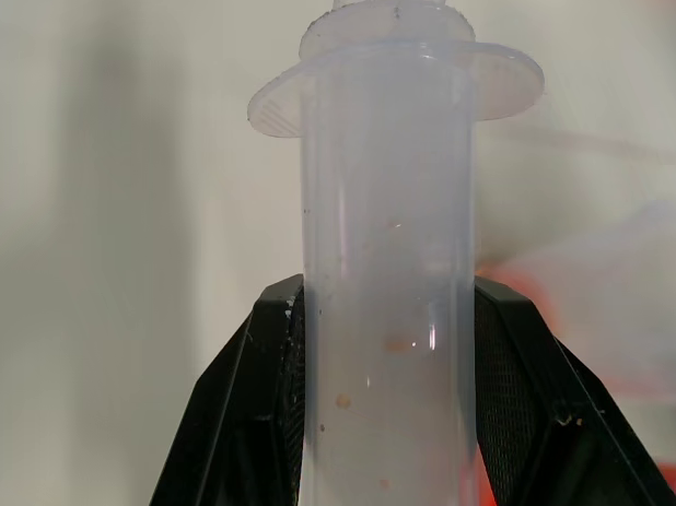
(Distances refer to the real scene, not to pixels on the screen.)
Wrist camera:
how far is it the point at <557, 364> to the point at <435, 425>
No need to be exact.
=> 3 centimeters
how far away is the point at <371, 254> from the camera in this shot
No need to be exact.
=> 8 centimeters
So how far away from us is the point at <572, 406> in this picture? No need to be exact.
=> 6 centimeters
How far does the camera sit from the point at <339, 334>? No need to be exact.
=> 8 centimeters
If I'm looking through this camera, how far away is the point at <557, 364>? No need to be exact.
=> 7 centimeters
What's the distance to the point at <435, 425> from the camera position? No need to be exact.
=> 8 centimeters
